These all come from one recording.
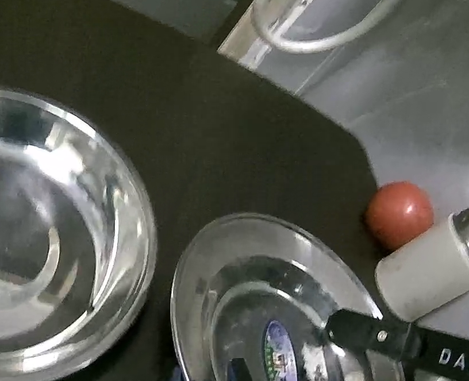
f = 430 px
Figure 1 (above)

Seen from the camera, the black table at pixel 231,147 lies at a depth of 349 mm.
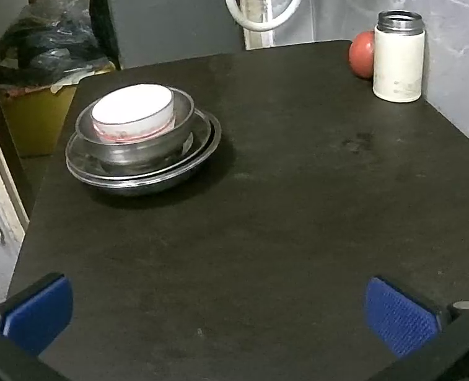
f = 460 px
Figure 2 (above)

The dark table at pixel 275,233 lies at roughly 389 mm from the camera.
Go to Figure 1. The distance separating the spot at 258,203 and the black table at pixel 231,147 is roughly 56 mm.
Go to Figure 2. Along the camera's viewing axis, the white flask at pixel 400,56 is 549 mm out.
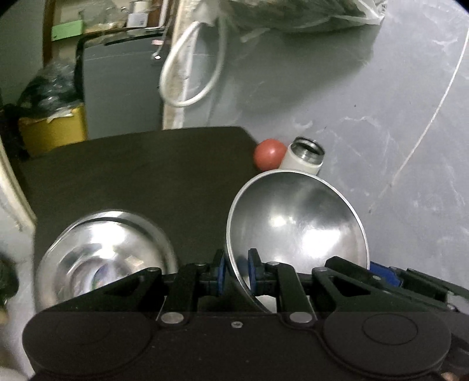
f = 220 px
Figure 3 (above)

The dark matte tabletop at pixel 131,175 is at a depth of 342 mm.
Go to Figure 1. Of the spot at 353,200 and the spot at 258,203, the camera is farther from the spot at 353,200.
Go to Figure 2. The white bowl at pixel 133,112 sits 439 mm from the camera.
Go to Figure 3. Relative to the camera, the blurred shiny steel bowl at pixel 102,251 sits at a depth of 226 mm.
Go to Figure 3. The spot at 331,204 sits 201 mm from the camera.
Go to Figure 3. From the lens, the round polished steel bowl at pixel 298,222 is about 204 mm away.
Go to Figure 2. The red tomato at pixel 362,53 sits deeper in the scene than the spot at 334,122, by 83 mm.
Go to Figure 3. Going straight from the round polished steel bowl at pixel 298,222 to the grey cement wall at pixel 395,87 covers 254 mm.
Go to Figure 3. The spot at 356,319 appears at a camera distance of 52 mm.
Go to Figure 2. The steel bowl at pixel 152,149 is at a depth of 435 mm.
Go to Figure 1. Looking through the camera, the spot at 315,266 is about 272 mm away.
